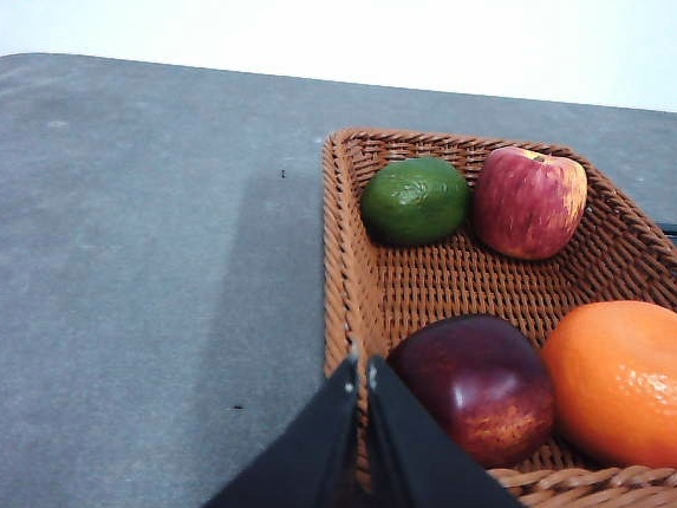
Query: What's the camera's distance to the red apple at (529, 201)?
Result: 324mm.
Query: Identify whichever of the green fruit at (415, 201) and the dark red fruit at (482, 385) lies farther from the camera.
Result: The green fruit.
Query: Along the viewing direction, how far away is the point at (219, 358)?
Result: 284mm.
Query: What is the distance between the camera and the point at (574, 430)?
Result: 215mm.
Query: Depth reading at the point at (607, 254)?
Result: 326mm.
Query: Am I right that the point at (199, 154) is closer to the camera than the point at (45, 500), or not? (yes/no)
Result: No.
